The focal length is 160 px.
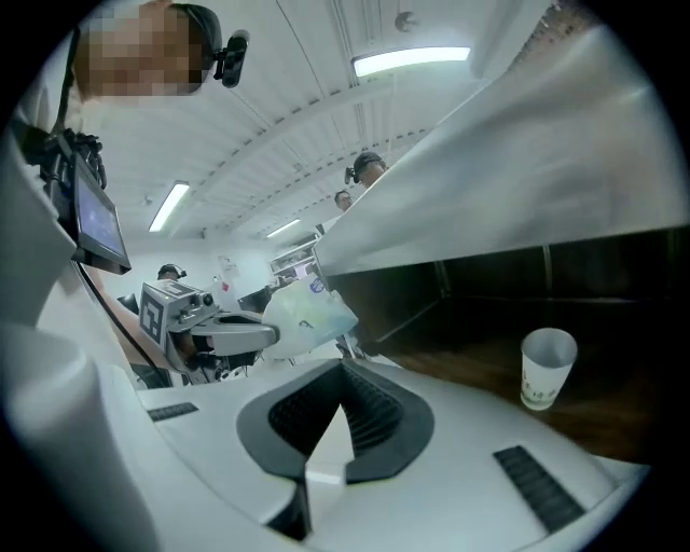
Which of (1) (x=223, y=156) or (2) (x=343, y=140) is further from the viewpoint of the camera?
(2) (x=343, y=140)

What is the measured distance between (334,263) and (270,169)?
319.6 centimetres

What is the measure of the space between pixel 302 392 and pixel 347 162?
3765mm

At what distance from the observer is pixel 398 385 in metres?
0.069

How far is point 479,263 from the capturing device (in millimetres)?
397

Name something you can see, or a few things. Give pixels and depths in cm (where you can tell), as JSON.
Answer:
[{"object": "paper cup", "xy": [547, 368]}, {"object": "packet", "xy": [309, 315], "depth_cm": 19.8}]

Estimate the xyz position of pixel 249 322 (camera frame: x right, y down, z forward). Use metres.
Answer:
(-0.127, 0.066, 0.198)

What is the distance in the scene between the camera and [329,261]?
294mm

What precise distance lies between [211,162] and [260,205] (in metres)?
1.827

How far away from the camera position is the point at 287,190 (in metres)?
3.349

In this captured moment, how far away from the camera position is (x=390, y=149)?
2.813 meters

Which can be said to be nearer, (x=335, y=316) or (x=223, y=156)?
(x=335, y=316)

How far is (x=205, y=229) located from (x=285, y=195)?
2.285 m

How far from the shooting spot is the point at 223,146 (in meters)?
1.559

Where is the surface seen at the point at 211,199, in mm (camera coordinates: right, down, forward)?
(-2542, -1436, 2488)

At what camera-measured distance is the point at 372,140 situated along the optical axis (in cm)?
256.7

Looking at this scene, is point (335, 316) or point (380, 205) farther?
point (335, 316)

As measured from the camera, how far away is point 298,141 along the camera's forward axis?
208.4cm
